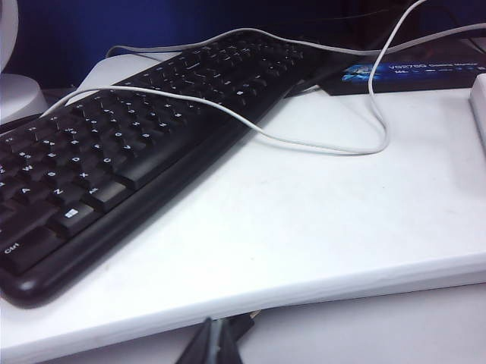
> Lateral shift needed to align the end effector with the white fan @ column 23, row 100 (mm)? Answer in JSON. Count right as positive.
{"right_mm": -234}
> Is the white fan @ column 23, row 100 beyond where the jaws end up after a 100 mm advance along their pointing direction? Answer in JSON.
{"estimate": true}
